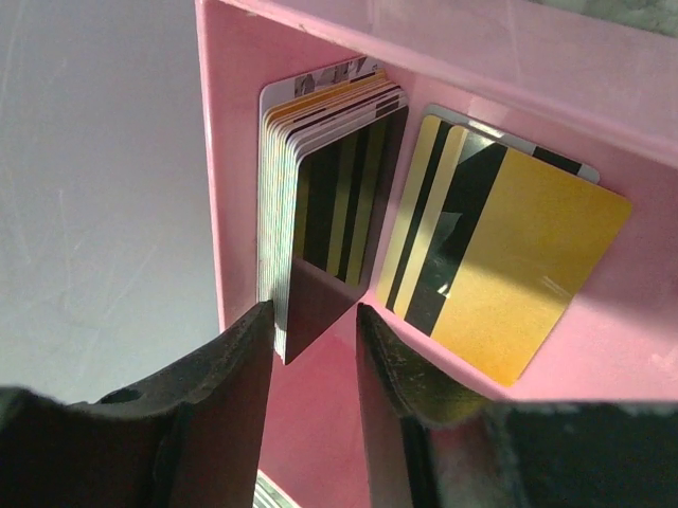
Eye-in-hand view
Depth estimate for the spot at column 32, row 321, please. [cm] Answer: Around 16.2 cm.
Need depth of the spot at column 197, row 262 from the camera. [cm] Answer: It's 22.7 cm away.
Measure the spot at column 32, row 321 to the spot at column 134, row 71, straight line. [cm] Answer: Estimated: 9.8 cm.
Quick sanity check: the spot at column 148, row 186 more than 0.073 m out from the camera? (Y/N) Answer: Y
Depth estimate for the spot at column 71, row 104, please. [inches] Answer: I'd estimate 4.8 in.
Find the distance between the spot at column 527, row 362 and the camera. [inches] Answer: That's 6.4 in.
